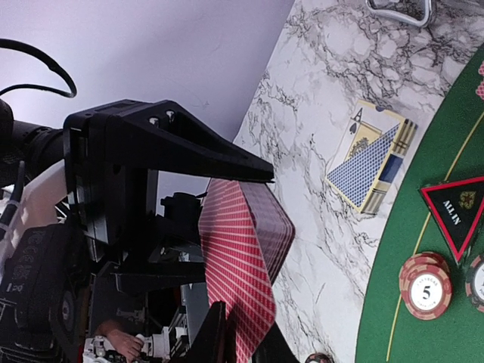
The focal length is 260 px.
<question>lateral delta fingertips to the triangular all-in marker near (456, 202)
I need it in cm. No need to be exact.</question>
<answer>From here, 15cm right.</answer>
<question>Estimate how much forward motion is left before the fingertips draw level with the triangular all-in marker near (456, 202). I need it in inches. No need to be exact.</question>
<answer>Around 2in to go.</answer>
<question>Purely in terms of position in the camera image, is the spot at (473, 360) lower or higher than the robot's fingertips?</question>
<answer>In the camera image, the spot at (473, 360) appears lower than the robot's fingertips.</answer>
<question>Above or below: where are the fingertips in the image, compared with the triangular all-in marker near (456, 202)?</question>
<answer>The fingertips appear below the triangular all-in marker near (456, 202) in the image.</answer>
